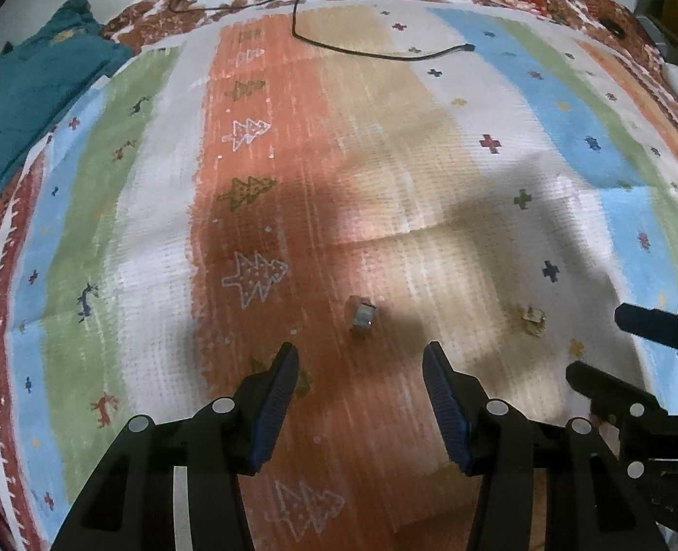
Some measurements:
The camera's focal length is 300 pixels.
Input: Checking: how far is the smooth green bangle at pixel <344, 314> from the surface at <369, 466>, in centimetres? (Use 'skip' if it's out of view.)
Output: skip
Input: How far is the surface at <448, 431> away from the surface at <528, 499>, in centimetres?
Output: 3.9
